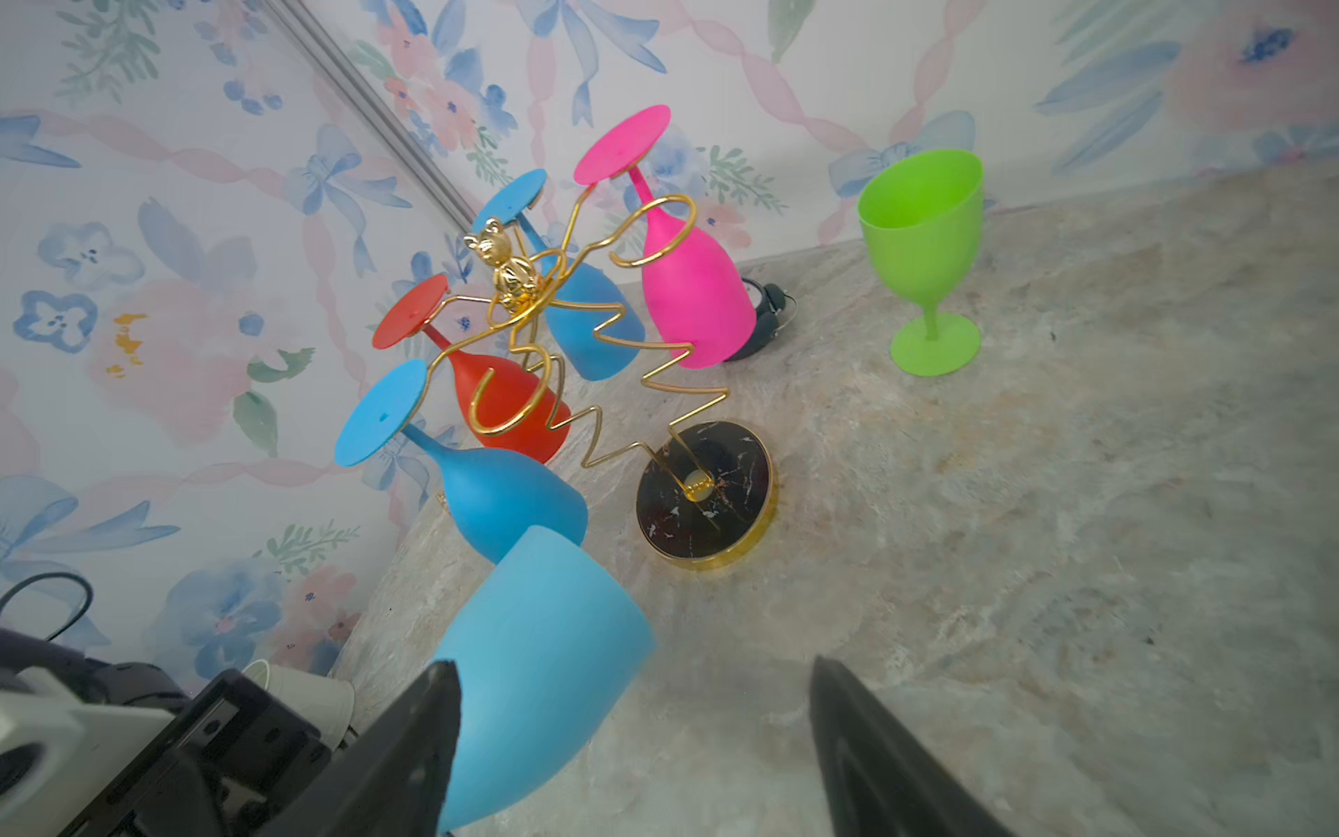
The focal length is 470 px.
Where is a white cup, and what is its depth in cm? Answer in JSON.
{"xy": [318, 695], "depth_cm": 58.1}
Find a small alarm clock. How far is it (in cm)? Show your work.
Pixel: (769, 298)
Endpoints: (754, 353), (769, 283)
Apparent size = sqrt((769 - 754)^2 + (353 - 283)^2) = 72 px
Real size: about 8.1 cm
Depth = focal length * real size / apparent size = 470 * 8.1 / 72 = 52.9 cm
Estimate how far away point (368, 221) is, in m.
0.759
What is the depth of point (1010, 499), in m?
0.359
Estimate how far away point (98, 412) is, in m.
0.528
